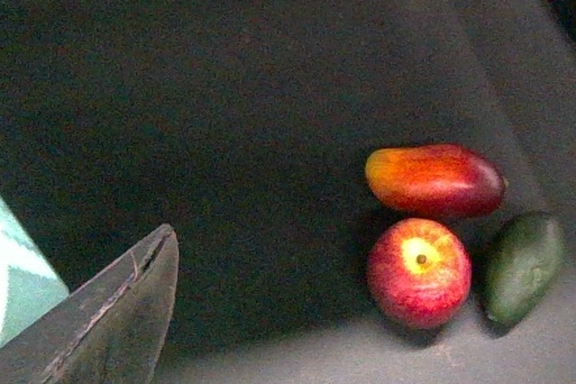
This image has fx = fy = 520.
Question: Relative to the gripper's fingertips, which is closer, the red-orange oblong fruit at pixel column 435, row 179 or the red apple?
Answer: The red apple.

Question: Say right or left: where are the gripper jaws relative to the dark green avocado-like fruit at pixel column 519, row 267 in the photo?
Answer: Left.

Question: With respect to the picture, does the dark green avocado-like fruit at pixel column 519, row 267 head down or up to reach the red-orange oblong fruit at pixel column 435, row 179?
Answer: Up.

